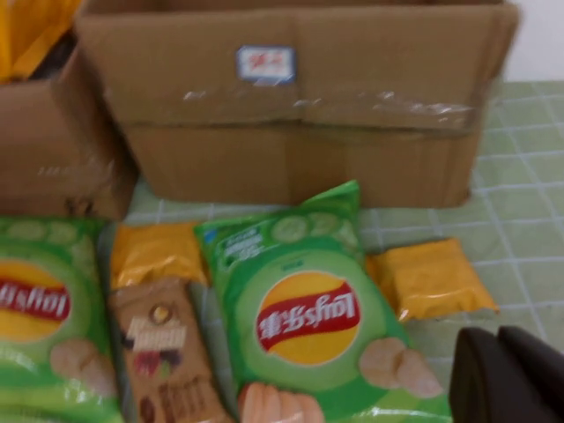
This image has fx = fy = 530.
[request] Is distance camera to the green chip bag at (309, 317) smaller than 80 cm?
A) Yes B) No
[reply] A
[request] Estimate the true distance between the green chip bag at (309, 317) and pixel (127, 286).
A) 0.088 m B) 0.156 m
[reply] B
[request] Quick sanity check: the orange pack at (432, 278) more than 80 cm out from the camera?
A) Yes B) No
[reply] B
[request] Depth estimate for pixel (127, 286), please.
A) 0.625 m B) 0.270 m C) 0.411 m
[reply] C
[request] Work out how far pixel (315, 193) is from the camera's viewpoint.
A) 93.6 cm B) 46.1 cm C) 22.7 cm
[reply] B
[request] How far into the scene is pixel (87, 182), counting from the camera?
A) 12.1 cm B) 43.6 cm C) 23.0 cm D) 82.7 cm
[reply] B
